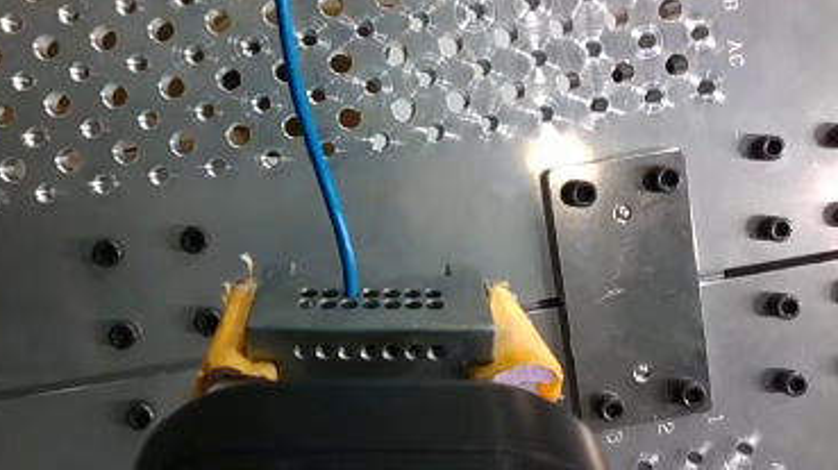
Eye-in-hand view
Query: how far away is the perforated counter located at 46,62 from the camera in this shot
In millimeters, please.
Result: 239
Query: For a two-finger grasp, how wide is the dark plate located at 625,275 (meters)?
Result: 0.053
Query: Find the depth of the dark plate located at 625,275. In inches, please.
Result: 9.9
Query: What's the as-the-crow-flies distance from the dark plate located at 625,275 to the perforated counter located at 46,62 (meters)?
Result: 0.220
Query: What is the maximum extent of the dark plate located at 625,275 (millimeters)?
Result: 100
